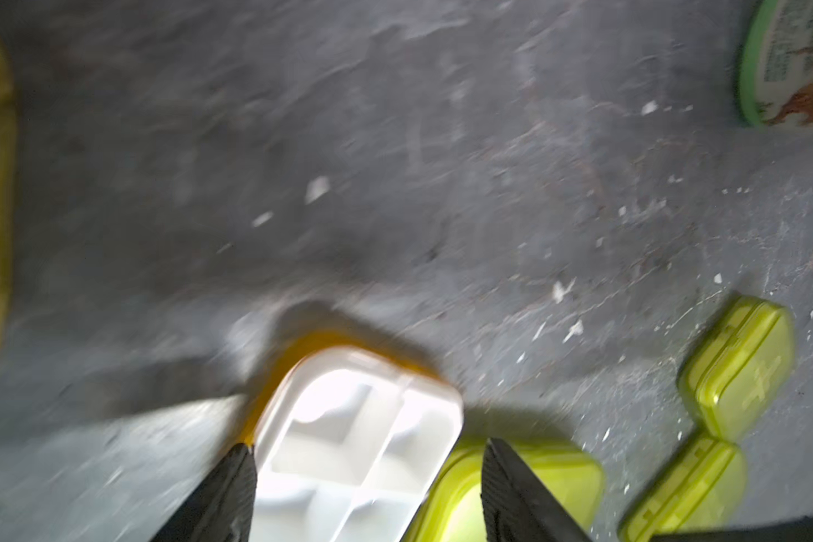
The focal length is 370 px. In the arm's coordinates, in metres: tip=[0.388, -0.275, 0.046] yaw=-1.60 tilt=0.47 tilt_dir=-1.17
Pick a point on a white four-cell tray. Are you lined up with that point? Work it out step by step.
White four-cell tray: at (359, 425)
Spot straight below the gripper: (343, 422)
Error right in the picture: about 0.005 m
Error up in the picture: about -0.001 m
Picture right, in the arm's axes = (cos(yaw), sin(yaw)) = (cos(-1.60), sin(-1.60)) = (-0.029, -1.000)
Picture up, in the arm's axes = (-sin(yaw), cos(yaw)) = (1.000, -0.029)
Move = error right * picture right + error up * picture up = 0.005 * (-0.029, -1.000) + (-0.001) * (1.000, -0.029) = (-0.001, -0.005) m
Target = tip + move = (0.388, -0.275) + (-0.001, -0.005) = (0.387, -0.280) m
Distance to move = sqrt((-0.001)^2 + (-0.005)^2) = 0.005 m
Lined up (within 0.02 m)? 0.005 < 0.02, so yes
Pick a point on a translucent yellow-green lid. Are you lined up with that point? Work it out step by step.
Translucent yellow-green lid: at (736, 372)
Spot straight below the gripper: (343, 422)
Error right in the picture: about 0.220 m
Error up in the picture: about -0.036 m, ignoring height (the point only appears above the landing spot because of the viewpoint)
Picture right, in the arm's axes = (cos(yaw), sin(yaw)) = (cos(-1.60), sin(-1.60)) = (-0.029, -1.000)
Picture up, in the arm's axes = (-sin(yaw), cos(yaw)) = (1.000, -0.029)
Move = error right * picture right + error up * picture up = 0.220 * (-0.029, -1.000) + (-0.036) * (1.000, -0.029) = (-0.042, -0.219) m
Target = tip + move = (0.388, -0.275) + (-0.042, -0.219) = (0.346, -0.494) m
Distance to move = sqrt((-0.042)^2 + (-0.219)^2) = 0.223 m
Lined up (within 0.02 m)? 0.223 >= 0.02, so no
